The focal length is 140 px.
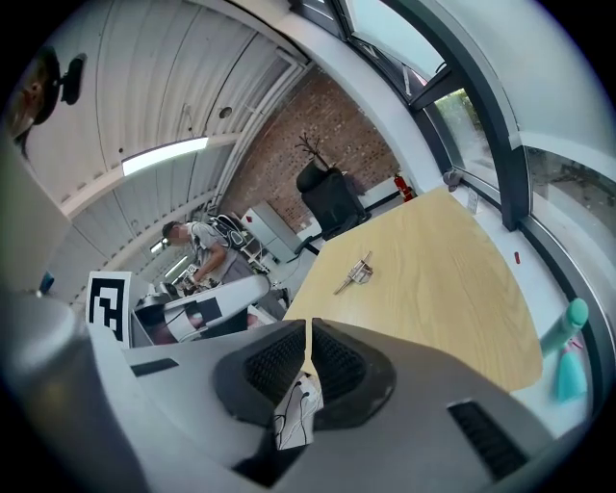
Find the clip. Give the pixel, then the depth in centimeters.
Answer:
(355, 274), 38.9 centimeters

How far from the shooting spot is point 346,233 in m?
0.711

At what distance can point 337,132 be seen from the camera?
2.013m

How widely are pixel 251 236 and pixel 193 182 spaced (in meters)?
2.050

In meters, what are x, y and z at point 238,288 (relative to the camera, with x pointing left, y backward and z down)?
(0.065, -0.123, 0.038)

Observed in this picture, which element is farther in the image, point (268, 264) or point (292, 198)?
point (268, 264)

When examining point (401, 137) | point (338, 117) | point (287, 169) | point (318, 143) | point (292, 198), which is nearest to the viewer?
point (401, 137)

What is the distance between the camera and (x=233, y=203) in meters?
3.757

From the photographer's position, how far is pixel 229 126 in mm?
2066

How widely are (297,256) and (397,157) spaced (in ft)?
8.949

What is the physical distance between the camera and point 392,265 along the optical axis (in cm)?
34.4

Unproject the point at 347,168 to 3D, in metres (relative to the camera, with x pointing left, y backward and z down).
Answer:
(-0.683, -2.337, -1.375)

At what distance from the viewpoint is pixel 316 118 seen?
197.2 cm

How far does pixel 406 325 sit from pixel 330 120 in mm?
2794

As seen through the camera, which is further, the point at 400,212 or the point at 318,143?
the point at 318,143

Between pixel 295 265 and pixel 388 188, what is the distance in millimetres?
2370

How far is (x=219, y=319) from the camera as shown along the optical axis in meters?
0.109

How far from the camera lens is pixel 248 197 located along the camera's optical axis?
136.83 inches
